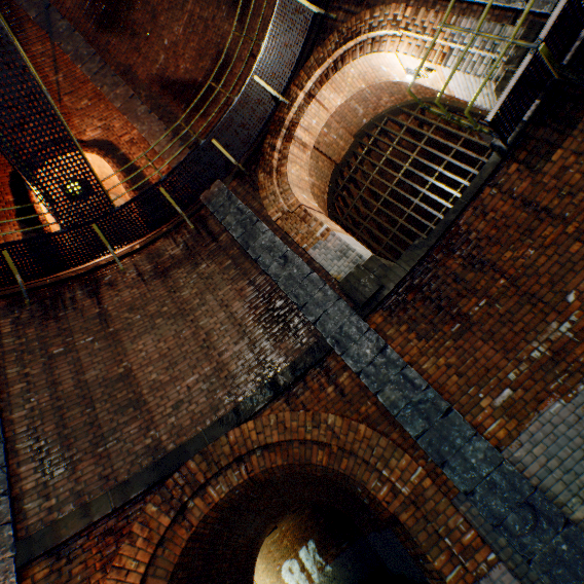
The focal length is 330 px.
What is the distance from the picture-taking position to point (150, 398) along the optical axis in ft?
18.7

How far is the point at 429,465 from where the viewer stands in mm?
4427

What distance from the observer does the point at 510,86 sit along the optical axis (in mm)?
3705

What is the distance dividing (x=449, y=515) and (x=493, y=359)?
6.69 feet

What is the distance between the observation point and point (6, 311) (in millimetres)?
6679

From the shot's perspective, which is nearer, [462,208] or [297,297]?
[462,208]

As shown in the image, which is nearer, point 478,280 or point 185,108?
point 478,280

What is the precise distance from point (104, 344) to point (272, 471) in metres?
3.90

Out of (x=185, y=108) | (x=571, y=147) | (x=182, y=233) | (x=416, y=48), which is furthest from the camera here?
(x=185, y=108)

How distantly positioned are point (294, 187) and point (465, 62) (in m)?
3.78

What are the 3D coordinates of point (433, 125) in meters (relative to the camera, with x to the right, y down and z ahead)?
(3.61, -4.23, 8.19)

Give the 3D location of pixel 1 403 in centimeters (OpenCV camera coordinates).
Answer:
(-463, 178, 540)

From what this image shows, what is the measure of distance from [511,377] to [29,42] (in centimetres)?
1383

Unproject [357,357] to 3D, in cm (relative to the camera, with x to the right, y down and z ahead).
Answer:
(103, 102, 515)

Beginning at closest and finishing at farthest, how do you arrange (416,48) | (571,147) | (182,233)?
(571,147), (416,48), (182,233)

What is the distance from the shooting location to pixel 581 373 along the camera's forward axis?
4.00 meters

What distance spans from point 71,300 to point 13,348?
131cm

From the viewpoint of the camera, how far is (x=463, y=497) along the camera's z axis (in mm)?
4170

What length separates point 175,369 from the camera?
19.7ft

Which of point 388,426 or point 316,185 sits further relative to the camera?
point 316,185

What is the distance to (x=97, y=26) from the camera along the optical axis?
30.4 feet

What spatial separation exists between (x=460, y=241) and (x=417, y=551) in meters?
4.33

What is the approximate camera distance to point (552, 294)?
4282 millimetres
